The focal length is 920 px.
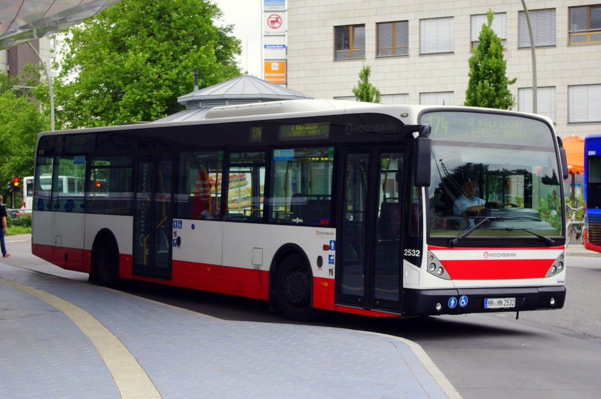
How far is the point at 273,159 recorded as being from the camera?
522 inches

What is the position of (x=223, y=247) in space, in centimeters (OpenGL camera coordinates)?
(-119, -75, -1423)

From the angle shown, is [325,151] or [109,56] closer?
[325,151]

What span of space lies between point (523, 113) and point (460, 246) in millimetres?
2234

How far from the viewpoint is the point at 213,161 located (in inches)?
575

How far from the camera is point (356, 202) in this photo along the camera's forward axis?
11.8 metres

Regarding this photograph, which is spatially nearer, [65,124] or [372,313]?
[372,313]

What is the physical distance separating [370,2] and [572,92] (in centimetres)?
1093

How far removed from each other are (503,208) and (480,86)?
2030cm

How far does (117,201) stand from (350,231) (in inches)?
265

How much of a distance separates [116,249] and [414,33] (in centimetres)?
3076

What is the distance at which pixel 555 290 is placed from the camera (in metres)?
11.6

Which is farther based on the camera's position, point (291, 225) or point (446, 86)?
point (446, 86)

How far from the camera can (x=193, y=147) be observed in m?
15.1

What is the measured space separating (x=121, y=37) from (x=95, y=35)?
154 centimetres

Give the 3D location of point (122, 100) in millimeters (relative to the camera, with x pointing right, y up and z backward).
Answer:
(-9128, 5080, -46938)

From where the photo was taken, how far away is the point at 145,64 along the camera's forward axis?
46906 millimetres

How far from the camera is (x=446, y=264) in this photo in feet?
35.6

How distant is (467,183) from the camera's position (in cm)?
1111

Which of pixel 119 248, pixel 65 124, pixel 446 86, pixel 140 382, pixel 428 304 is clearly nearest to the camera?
pixel 140 382

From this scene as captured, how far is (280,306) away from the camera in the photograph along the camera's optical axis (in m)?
13.0

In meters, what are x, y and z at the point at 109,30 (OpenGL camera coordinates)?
(-10.31, 9.16, -49.50)

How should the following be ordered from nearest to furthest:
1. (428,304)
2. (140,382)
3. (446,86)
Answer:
1. (140,382)
2. (428,304)
3. (446,86)
